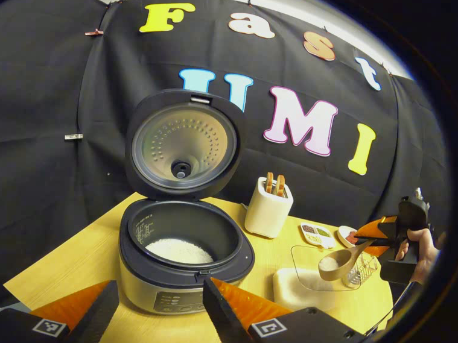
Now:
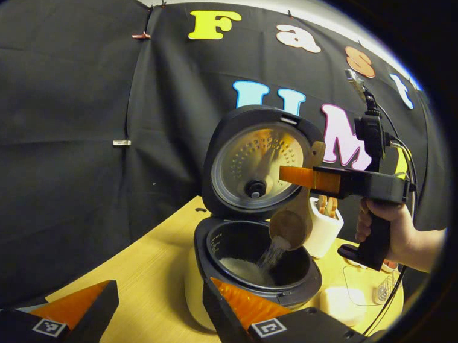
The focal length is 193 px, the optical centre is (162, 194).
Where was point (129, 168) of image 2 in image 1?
[82, 161]
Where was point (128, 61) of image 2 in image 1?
[79, 58]
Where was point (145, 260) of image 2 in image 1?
[90, 246]
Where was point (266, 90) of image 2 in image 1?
[212, 76]
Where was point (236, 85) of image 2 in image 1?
[182, 73]
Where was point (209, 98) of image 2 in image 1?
[156, 88]
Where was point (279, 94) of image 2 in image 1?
[225, 79]
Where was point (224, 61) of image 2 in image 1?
[172, 51]
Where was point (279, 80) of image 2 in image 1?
[226, 66]
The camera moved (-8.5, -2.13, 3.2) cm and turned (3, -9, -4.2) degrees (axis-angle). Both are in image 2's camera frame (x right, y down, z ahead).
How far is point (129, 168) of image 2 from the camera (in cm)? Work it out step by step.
Match in image 1: (82, 161)
Lens distortion: too large to triangulate
Depth by eye: about 102.0 cm
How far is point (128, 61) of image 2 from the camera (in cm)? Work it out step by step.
Match in image 1: (79, 58)
Lens distortion: too large to triangulate
Depth by eye: about 76.5 cm
